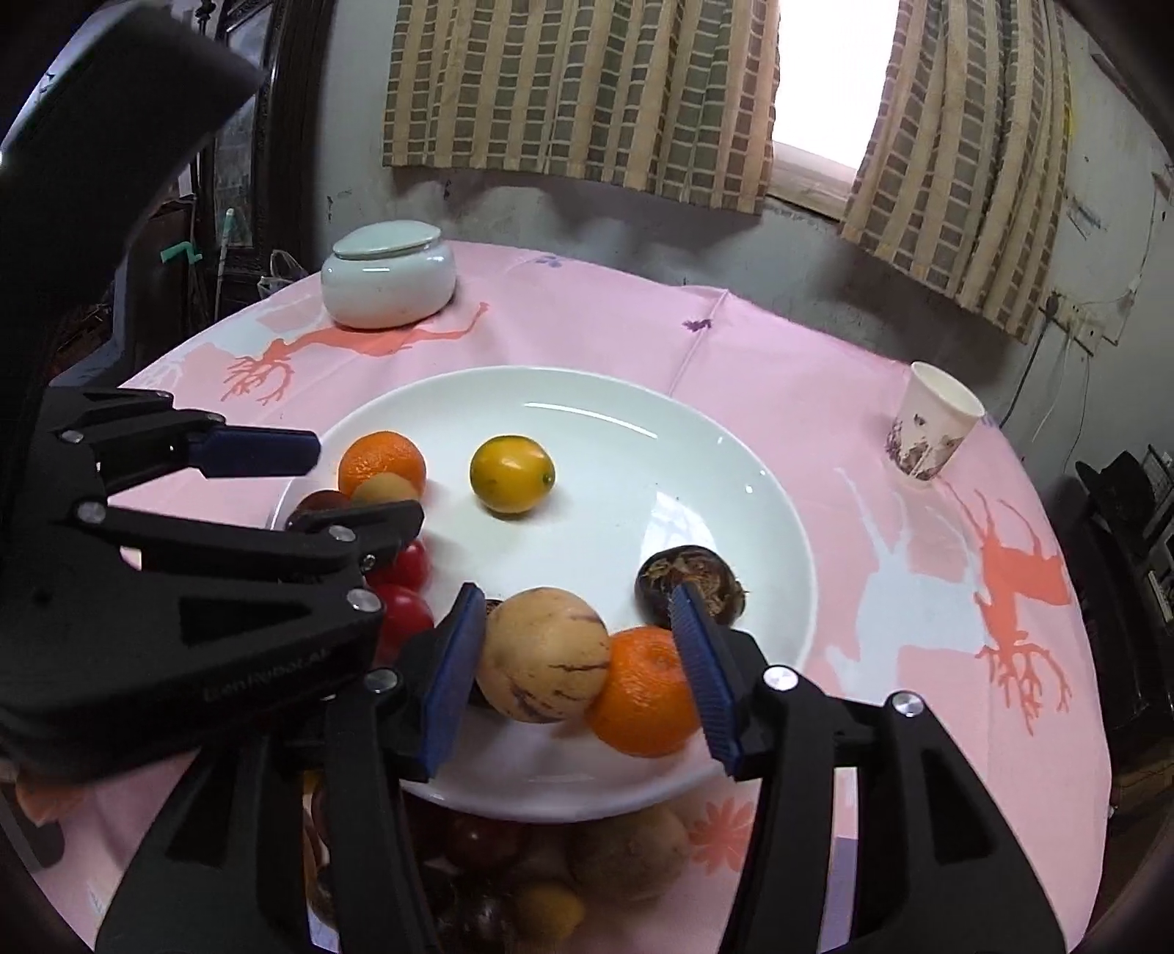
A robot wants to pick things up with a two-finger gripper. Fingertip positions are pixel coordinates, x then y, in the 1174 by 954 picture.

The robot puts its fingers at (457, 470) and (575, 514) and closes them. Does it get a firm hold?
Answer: Yes

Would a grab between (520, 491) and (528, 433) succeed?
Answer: No

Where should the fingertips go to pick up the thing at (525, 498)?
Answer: [[451, 481], [575, 505]]

